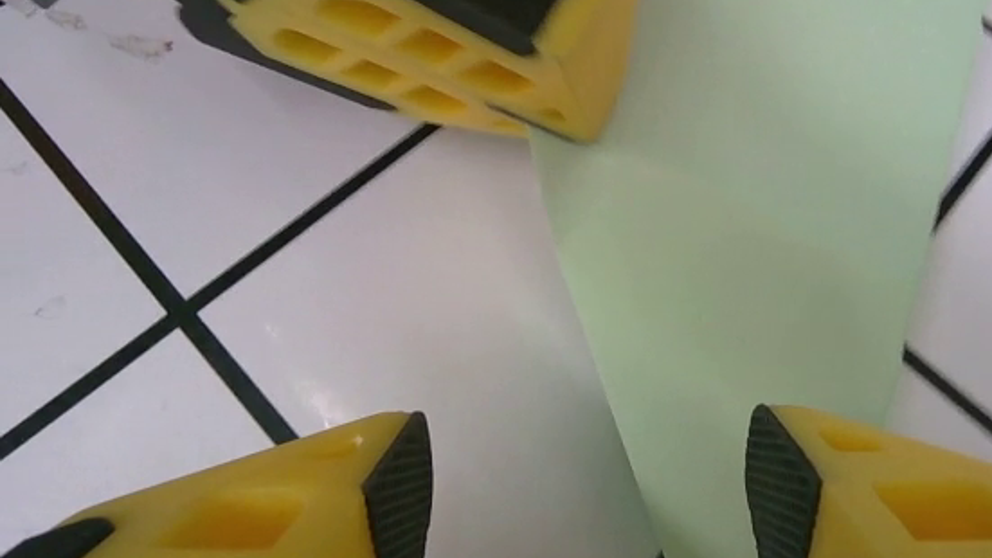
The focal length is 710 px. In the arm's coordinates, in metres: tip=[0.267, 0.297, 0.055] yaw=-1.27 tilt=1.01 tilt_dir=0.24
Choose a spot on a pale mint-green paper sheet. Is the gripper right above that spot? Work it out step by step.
Pale mint-green paper sheet: pixel (742, 224)
Spot straight below the gripper: (567, 497)
Error right in the image: about 0.039 m
Error up in the image: about 0.056 m
Image right, in the arm's axes = (cos(yaw), sin(yaw)) = (cos(-1.27), sin(-1.27)) = (0.296, -0.955)
Image up, in the arm's axes = (-sin(yaw), cos(yaw)) = (0.955, 0.296)
Move = error right * image right + error up * image up = 0.039 * (0.296, -0.955) + 0.056 * (0.955, 0.296) = (0.065, -0.021) m
Target = tip + move = (0.267, 0.297) + (0.065, -0.021) = (0.332, 0.276) m
Distance to move = sqrt(0.065^2 + (-0.021)^2) = 0.068 m
Lined up (within 0.02 m)? 0.068 >= 0.02, so no
